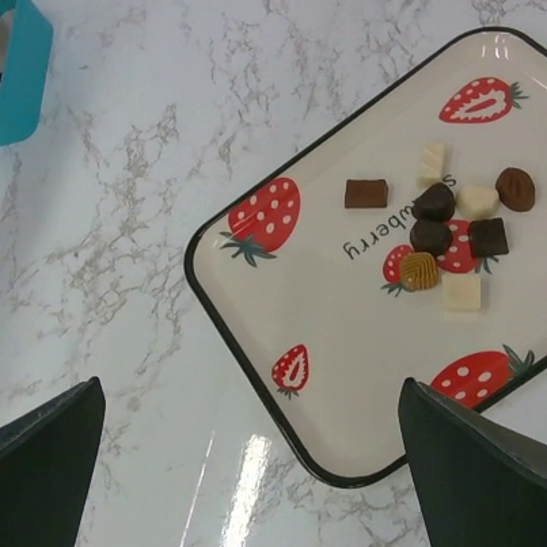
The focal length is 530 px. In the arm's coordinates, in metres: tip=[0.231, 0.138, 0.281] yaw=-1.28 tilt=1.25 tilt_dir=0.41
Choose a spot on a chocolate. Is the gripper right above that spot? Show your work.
Chocolate: pixel (435, 205)
Where the gripper would land: (367, 471)
Offset right in the image ≈ 0.069 m
Offset up in the image ≈ 0.201 m
Image right, in the arm's axes = (cos(yaw), sin(yaw)) = (cos(-1.28), sin(-1.28)) = (0.287, -0.958)
Image up, in the arm's axes = (-sin(yaw), cos(yaw)) = (0.958, 0.287)
Move = offset right · image right + offset up · image up = 0.069 · (0.287, -0.958) + 0.201 · (0.958, 0.287) = (0.212, -0.008) m
Goal = tip + move = (0.231, 0.138) + (0.212, -0.008) = (0.443, 0.130) m
Length of the move = √(0.212² + (-0.008)²) = 0.212 m
Lined up (within 0.02 m)? 0.212 ≥ 0.02, so no
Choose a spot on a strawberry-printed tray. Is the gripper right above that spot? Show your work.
Strawberry-printed tray: pixel (292, 272)
Where the gripper would land: (367, 471)
Offset right in the image ≈ -0.051 m
Offset up in the image ≈ 0.167 m
Image right, in the arm's axes = (cos(yaw), sin(yaw)) = (cos(-1.28), sin(-1.28)) = (0.287, -0.958)
Image up, in the arm's axes = (-sin(yaw), cos(yaw)) = (0.958, 0.287)
Move = offset right · image right + offset up · image up = -0.051 · (0.287, -0.958) + 0.167 · (0.958, 0.287) = (0.145, 0.097) m
Goal = tip + move = (0.231, 0.138) + (0.145, 0.097) = (0.376, 0.235) m
Length of the move = √(0.145² + 0.097²) = 0.174 m
Lined up (within 0.02 m)? 0.174 ≥ 0.02, so no
